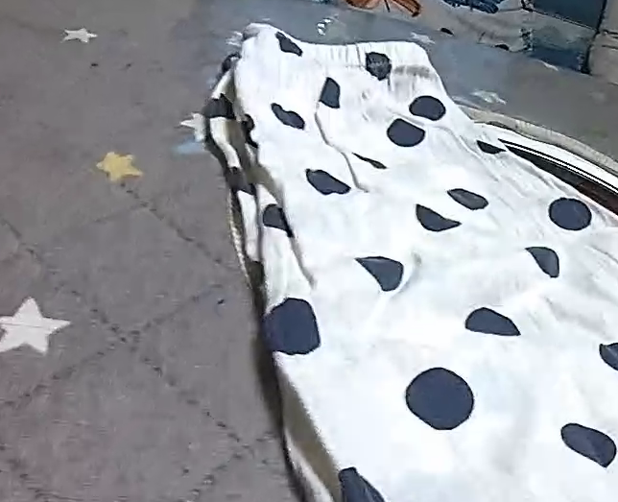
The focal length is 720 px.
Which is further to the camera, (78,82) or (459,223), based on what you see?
(78,82)

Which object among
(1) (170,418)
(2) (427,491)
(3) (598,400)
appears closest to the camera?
(2) (427,491)

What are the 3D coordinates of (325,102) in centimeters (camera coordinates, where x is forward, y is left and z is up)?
(37.5, -0.7, 7.9)

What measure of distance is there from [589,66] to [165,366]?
2.119 metres

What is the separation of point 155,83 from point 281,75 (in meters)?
0.070

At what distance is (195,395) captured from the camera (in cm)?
20.3

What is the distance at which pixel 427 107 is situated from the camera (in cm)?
40.8

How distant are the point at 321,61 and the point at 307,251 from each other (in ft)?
0.602

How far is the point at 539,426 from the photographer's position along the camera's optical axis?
203 mm

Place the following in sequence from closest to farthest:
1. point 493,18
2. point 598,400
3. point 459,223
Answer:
point 598,400 → point 459,223 → point 493,18

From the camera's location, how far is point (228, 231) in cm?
27.7

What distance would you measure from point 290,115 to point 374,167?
0.174ft

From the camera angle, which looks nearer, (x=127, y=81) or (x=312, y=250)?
(x=312, y=250)

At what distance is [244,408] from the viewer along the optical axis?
0.203 metres

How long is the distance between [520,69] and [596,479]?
47.2cm

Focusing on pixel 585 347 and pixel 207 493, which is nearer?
pixel 207 493

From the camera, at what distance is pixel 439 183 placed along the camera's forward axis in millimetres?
332

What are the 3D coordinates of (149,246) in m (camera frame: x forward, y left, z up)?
(0.257, 0.058, 0.003)

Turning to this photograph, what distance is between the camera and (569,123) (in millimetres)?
499

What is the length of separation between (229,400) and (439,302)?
86 millimetres

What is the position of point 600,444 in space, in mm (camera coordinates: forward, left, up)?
(202, -89, -59)

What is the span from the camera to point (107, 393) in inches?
7.74

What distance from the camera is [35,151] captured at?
29.6 cm
